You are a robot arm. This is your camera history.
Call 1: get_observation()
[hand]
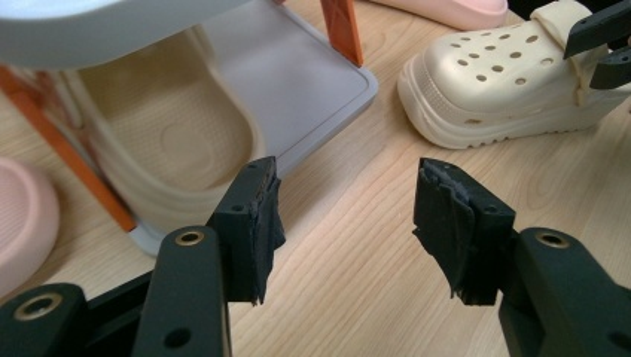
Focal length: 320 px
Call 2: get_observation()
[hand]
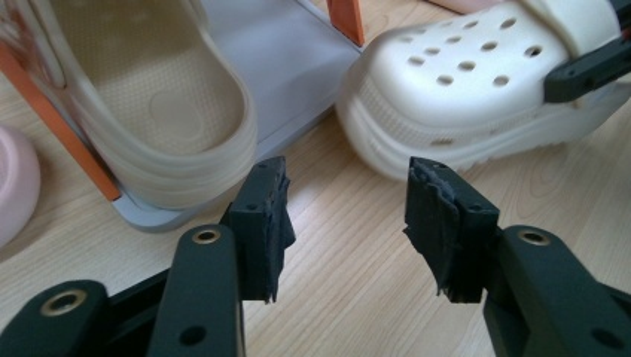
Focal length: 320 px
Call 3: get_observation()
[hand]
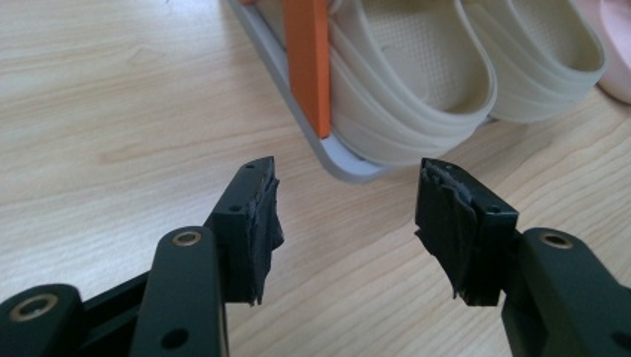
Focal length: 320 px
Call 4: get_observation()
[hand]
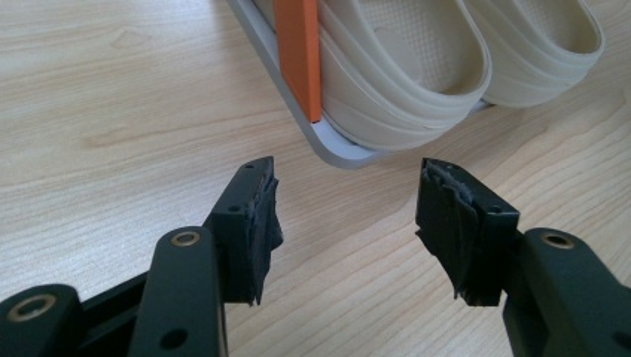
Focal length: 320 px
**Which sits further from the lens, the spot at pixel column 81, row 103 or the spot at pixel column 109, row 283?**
Of the spot at pixel column 109, row 283 and the spot at pixel column 81, row 103, the one sitting further away is the spot at pixel column 81, row 103.

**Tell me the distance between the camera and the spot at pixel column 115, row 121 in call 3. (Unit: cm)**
The z-distance from the camera to the spot at pixel column 115, row 121 in call 3 is 17.0 centimetres.

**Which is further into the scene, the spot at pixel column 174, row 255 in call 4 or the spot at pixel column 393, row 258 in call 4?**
Given the spot at pixel column 174, row 255 in call 4 and the spot at pixel column 393, row 258 in call 4, the farther one from the lens is the spot at pixel column 393, row 258 in call 4.

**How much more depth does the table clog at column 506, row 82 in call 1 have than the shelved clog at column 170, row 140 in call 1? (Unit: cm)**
The depth of the table clog at column 506, row 82 in call 1 minus the depth of the shelved clog at column 170, row 140 in call 1 comes out to 5.8 centimetres.

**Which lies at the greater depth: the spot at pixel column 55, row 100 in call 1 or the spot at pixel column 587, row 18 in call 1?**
When the spot at pixel column 55, row 100 in call 1 and the spot at pixel column 587, row 18 in call 1 are compared by camera distance, the farther is the spot at pixel column 587, row 18 in call 1.

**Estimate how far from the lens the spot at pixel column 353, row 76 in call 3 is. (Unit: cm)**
Measured from the camera, the spot at pixel column 353, row 76 in call 3 is 16.2 centimetres away.

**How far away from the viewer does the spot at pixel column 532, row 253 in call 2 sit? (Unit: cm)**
From the look of it, the spot at pixel column 532, row 253 in call 2 is 6.5 centimetres from the camera.

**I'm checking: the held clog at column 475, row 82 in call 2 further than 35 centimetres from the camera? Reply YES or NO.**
NO.

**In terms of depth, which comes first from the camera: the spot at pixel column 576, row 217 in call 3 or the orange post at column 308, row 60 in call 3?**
In the comparison between the spot at pixel column 576, row 217 in call 3 and the orange post at column 308, row 60 in call 3, the closer to the camera is the orange post at column 308, row 60 in call 3.

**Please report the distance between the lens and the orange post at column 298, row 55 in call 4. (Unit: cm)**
In camera coordinates, the orange post at column 298, row 55 in call 4 has a depth of 16.7 centimetres.

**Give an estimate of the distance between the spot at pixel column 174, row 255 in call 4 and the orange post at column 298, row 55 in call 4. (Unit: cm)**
The real-world distance between the spot at pixel column 174, row 255 in call 4 and the orange post at column 298, row 55 in call 4 is approximately 13.0 centimetres.

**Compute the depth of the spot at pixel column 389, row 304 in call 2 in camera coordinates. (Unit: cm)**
The z-distance from the camera to the spot at pixel column 389, row 304 in call 2 is 20.6 centimetres.

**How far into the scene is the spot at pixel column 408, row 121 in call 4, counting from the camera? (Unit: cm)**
The depth of the spot at pixel column 408, row 121 in call 4 is 15.7 centimetres.

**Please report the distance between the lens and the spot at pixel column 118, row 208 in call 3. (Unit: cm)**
The spot at pixel column 118, row 208 in call 3 lies at roughly 15.4 centimetres from the camera.

